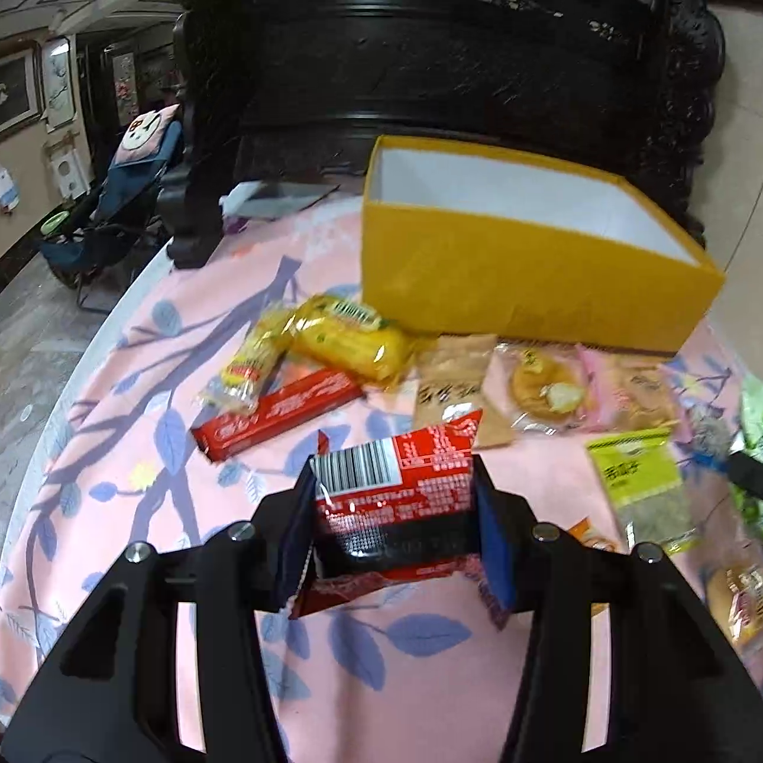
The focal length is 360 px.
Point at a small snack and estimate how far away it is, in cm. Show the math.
Pixel: (345, 334)
Edge pixels: (295, 312), (409, 362)
Span in pixels = √((409 - 295)² + (362 - 312)²) = 124 px
True span ≈ 9.0 cm
Distance from the camera = focal length · true span / span in pixels = 360 · 9.0 / 124 = 26.1 cm
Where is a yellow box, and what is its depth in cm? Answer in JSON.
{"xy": [512, 243], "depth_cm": 22.2}
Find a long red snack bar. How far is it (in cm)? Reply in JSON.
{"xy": [325, 390], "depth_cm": 24.9}
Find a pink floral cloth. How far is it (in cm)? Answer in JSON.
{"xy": [404, 673], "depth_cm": 14.3}
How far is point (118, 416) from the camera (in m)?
0.23
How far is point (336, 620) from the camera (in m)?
0.16
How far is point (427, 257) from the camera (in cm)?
23.7
